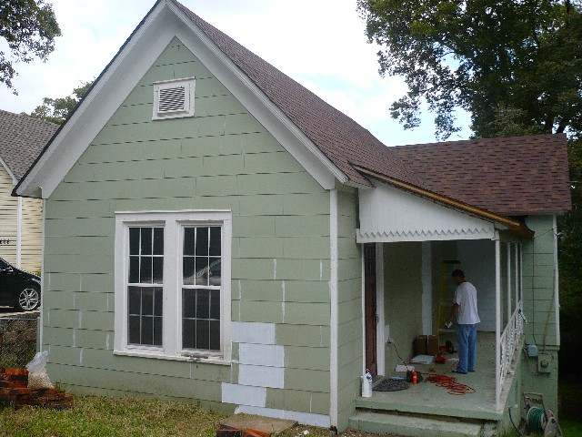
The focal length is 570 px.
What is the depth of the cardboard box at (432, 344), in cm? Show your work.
Edge pixels: (433, 335), (433, 356)
Physical size ≈ 41.2 cm
Apparent size = 356 - 335 = 21 px
Depth = focal length * physical size / apparent size = 570 * 41.2 / 21 = 1118.3 cm
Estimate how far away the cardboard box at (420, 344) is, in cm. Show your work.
Edge pixels: (420, 334), (420, 354)
Physical size ≈ 39.5 cm
Apparent size = 354 - 334 = 20 px
Depth = focal length * physical size / apparent size = 570 * 39.5 / 20 = 1125.8 cm
